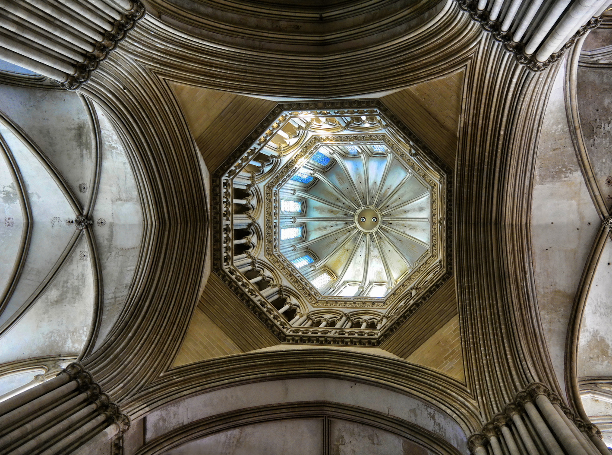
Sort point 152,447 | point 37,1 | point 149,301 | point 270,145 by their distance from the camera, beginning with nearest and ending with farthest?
point 37,1
point 152,447
point 149,301
point 270,145

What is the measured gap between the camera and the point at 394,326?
442 inches

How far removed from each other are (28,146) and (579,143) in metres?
14.3

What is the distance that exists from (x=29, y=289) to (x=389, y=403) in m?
10.9

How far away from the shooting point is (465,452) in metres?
8.21

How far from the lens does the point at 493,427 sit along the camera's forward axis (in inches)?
292

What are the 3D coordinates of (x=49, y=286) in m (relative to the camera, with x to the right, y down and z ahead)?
(-7.86, 1.82, 12.22)

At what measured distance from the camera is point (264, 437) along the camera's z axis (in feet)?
33.8

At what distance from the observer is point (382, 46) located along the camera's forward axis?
946 centimetres

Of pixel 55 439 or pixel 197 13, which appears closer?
pixel 55 439

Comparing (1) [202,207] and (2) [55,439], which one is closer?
(2) [55,439]

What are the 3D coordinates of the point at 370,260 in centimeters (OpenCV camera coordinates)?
(351, 183, 2172)

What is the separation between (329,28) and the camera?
10.1m

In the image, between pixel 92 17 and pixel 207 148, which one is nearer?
pixel 92 17

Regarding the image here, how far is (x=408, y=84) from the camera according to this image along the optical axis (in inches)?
379

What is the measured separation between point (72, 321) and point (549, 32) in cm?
1401

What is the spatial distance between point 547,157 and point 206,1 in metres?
9.20

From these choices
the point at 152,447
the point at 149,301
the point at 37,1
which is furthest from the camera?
the point at 149,301

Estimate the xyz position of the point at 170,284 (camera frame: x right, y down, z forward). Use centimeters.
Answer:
(-386, 162, 1132)

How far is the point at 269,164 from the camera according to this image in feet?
43.4

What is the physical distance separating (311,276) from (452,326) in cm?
960

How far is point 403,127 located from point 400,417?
7.38m

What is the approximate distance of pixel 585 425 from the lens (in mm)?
6947
